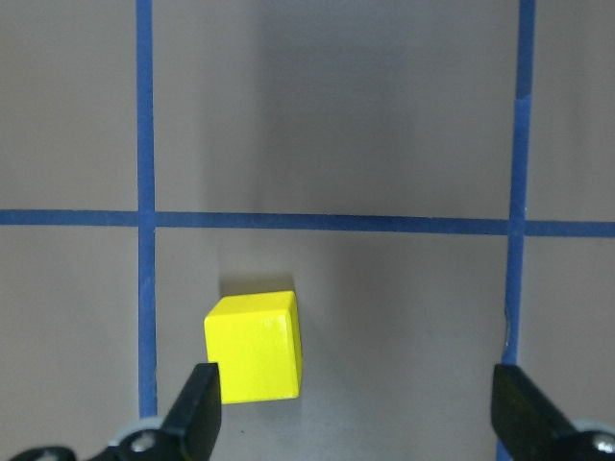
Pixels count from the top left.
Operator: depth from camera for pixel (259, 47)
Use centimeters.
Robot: 27.6 cm
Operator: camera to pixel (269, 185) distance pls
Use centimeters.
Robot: 28.4 cm
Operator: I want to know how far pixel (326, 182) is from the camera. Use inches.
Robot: 11.2 in
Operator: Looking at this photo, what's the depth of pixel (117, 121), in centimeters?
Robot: 28.0 cm
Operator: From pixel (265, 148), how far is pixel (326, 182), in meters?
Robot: 0.044 m
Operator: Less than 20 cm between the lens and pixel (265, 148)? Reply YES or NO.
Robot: NO
